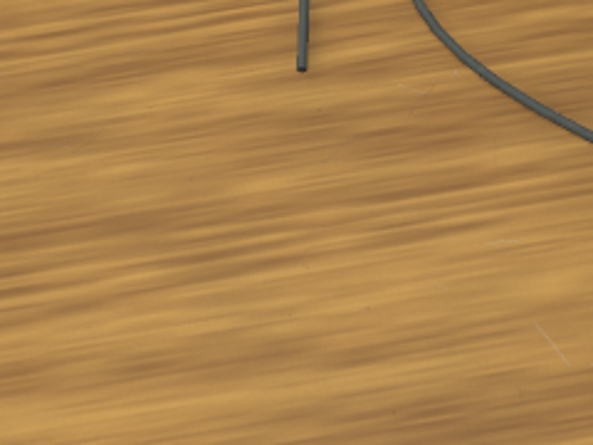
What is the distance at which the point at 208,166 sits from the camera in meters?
0.301

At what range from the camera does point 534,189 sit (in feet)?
0.954

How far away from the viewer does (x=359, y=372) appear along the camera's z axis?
0.276 m

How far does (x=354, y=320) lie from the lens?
0.282 meters

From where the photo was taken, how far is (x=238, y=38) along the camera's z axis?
1.034 feet

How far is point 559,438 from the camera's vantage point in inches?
10.46

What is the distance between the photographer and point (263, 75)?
1.018ft

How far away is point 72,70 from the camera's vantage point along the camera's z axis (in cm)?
31.6
